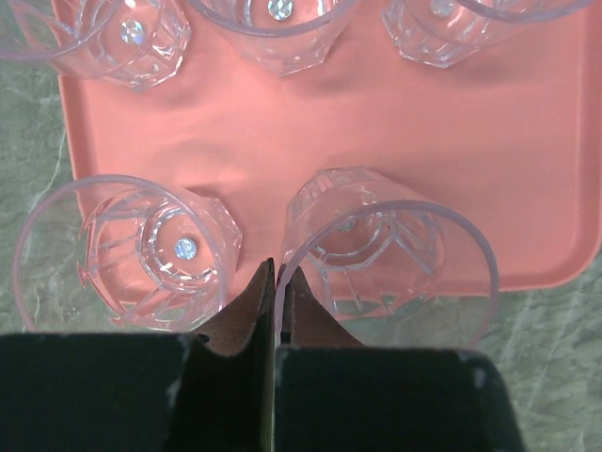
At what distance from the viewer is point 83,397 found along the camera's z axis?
0.031m

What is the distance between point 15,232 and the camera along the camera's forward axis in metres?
0.233

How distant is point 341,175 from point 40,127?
0.610 ft

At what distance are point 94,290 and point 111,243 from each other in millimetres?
35

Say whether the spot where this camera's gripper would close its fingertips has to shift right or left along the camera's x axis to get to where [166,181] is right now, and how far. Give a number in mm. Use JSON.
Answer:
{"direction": "left", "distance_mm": 76}

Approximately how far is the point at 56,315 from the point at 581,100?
0.352m

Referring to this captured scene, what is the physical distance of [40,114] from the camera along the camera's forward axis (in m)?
0.222

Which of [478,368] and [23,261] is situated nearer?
[478,368]

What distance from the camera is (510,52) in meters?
0.210

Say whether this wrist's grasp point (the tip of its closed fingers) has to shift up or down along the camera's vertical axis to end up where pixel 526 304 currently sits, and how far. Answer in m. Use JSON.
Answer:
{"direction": "down", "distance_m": 0.031}

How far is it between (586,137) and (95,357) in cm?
26.8

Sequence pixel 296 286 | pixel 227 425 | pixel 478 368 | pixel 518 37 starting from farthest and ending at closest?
pixel 518 37, pixel 296 286, pixel 227 425, pixel 478 368

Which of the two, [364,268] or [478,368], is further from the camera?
[364,268]

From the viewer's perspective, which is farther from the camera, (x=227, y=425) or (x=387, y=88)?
(x=387, y=88)

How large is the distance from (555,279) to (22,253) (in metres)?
0.336

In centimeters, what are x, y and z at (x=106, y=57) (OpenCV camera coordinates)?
(-11.2, -9.9, 21.2)

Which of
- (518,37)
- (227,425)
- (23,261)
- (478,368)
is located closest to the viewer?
(478,368)

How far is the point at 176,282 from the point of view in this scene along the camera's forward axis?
232 mm

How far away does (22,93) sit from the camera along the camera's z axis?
221 mm

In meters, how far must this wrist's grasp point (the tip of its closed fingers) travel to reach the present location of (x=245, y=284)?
0.090

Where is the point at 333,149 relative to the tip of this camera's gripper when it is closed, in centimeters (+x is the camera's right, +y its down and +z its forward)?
(2.6, -6.5, 7.1)

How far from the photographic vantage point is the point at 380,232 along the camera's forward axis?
0.711ft

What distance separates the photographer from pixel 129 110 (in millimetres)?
219

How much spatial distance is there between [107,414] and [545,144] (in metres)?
0.256

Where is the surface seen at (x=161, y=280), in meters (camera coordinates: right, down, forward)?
(-0.088, 0.033, 0.232)

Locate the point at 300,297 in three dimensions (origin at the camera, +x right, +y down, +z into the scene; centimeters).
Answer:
(0.0, 2.0, 10.6)

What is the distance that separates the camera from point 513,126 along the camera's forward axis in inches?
8.52
